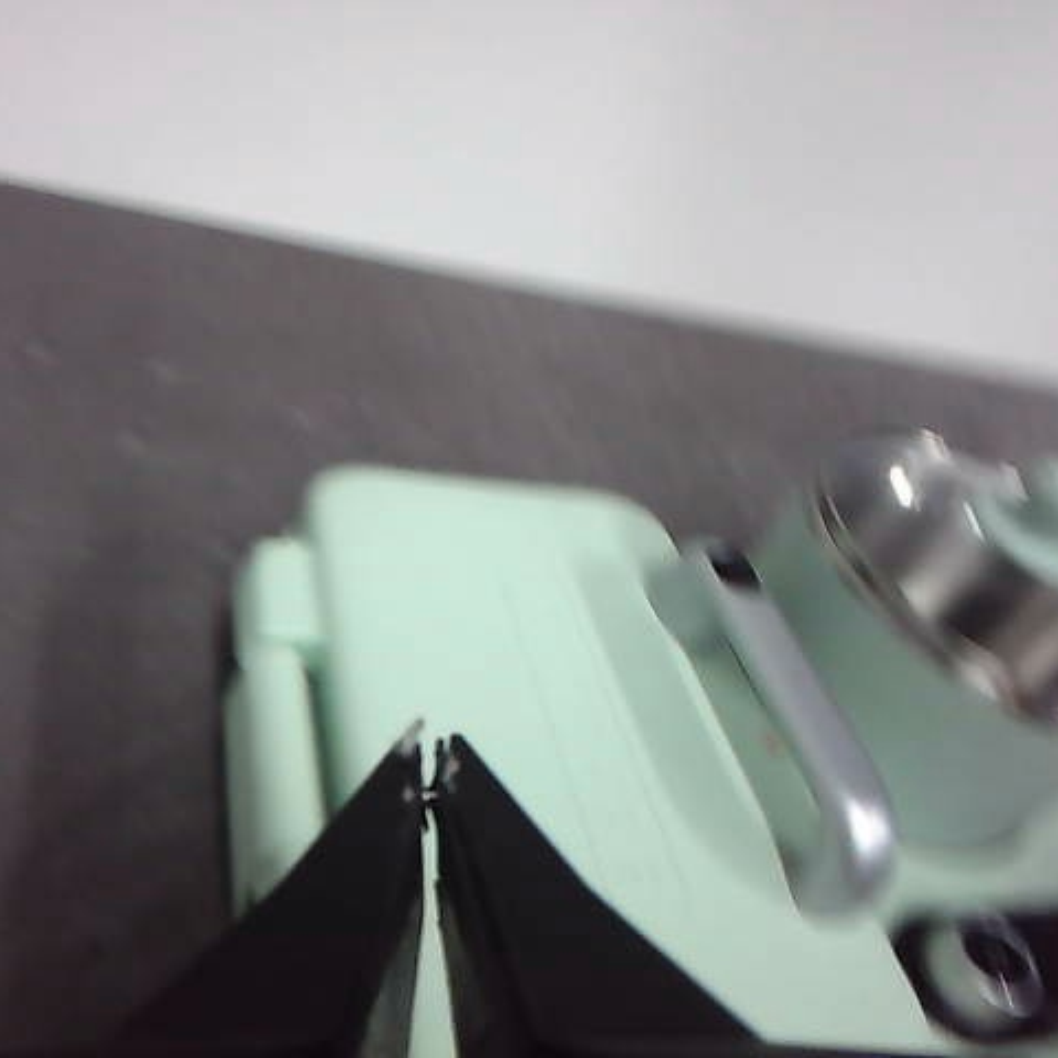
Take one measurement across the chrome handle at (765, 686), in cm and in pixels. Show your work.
Actual size ≈ 13.1 cm
Edges: (699, 545), (866, 901)
Size in the image = √((866 − 699)² + (901 − 545)²) = 393 px
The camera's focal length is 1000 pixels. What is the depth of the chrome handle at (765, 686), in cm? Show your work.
Depth = focal length × actual size ÷ size in the image = 1000 × 13.1 ÷ 393 = 33.3 cm
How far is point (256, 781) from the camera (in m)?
0.30
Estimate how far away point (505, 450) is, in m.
0.61
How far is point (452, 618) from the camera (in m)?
0.35
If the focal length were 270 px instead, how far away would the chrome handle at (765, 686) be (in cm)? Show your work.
Depth = focal length × actual size ÷ size in the image = 270 × 13.1 ÷ 393 = 9.0 cm
